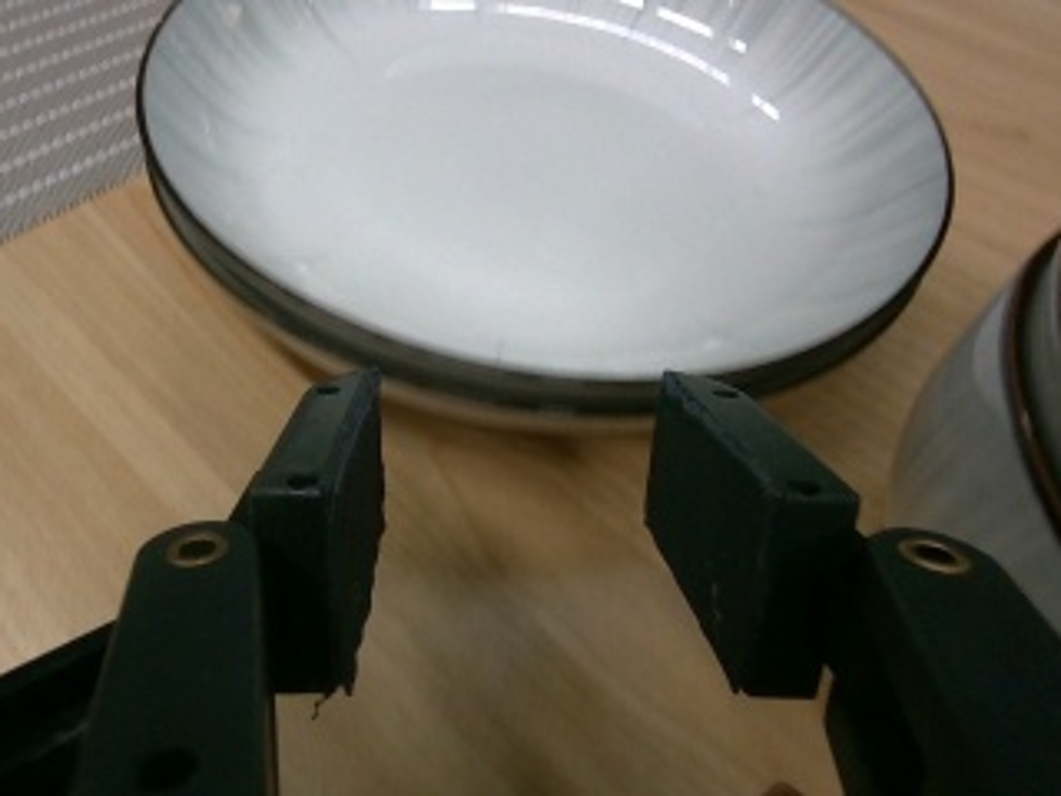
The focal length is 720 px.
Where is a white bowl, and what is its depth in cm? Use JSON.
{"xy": [542, 200], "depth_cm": 18.2}
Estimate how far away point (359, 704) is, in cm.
12.1
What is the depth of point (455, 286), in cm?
16.3
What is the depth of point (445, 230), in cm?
17.3
